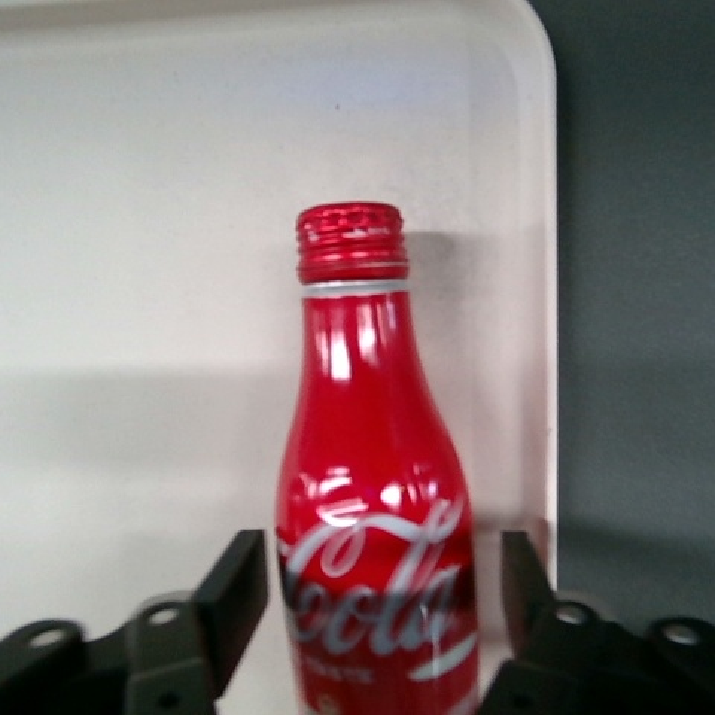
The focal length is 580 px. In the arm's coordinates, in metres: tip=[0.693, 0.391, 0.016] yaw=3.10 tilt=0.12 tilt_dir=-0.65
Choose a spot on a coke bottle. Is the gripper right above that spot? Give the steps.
Coke bottle: pixel (376, 492)
Where the gripper would land: (375, 555)
Gap right in the picture ≈ 0.004 m
Gap up in the picture ≈ 0.023 m
Picture right, in the arm's axes = (cos(yaw), sin(yaw)) = (cos(3.10), sin(3.10)) = (-0.999, 0.042)
Picture up, in the arm's axes = (-sin(yaw), cos(yaw)) = (-0.042, -0.999)
Move = gap right · picture right + gap up · picture up = 0.004 · (-0.999, 0.042) + 0.023 · (-0.042, -0.999) = (-0.005, -0.023) m
New position = tip + move = (0.693, 0.391) + (-0.005, -0.023) = (0.688, 0.368) m
Distance to move = √((-0.005)² + (-0.023)²) = 0.024 m
Lined up (within 0.02 m)? 0.024 ≥ 0.02, so no
